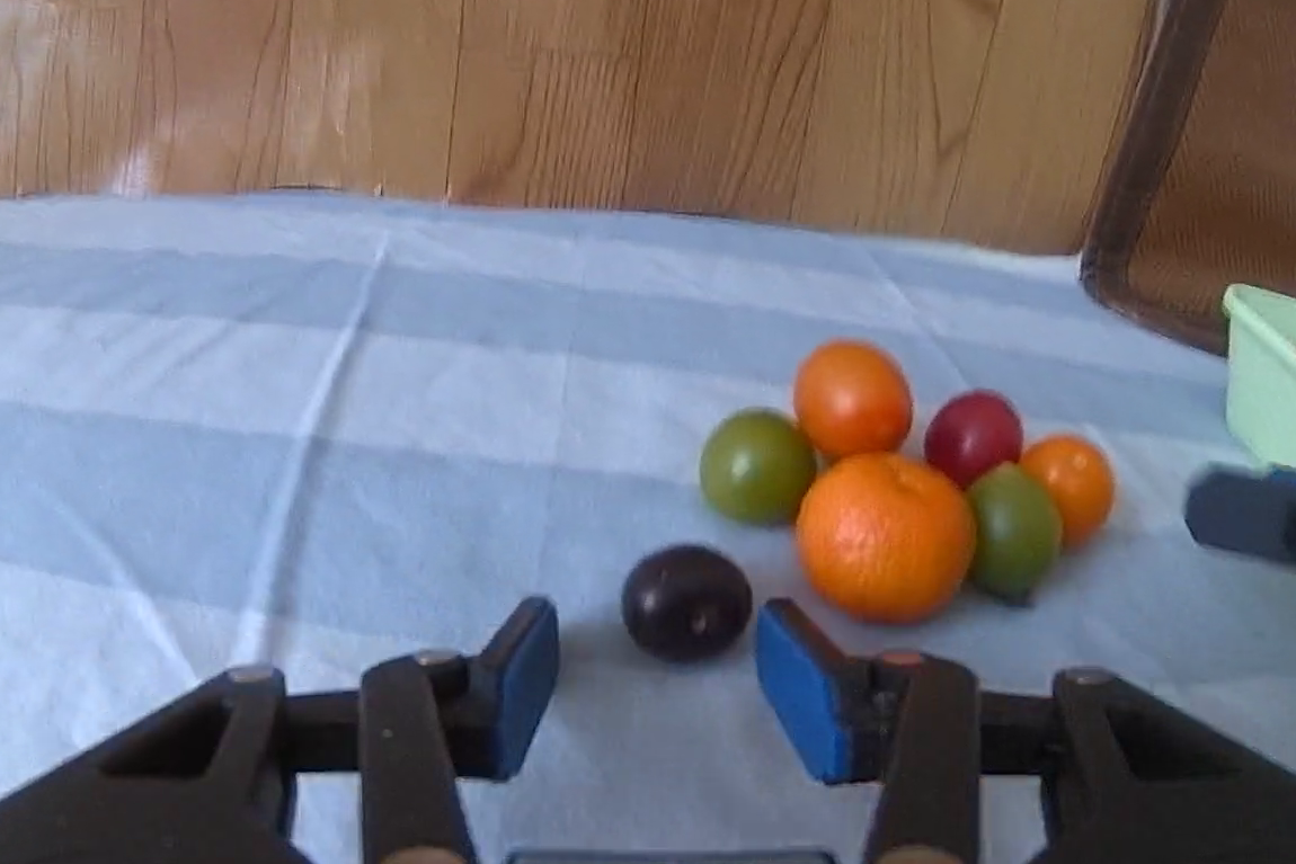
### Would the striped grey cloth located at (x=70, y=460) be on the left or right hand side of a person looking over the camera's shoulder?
left

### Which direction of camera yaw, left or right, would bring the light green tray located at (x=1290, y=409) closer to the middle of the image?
right

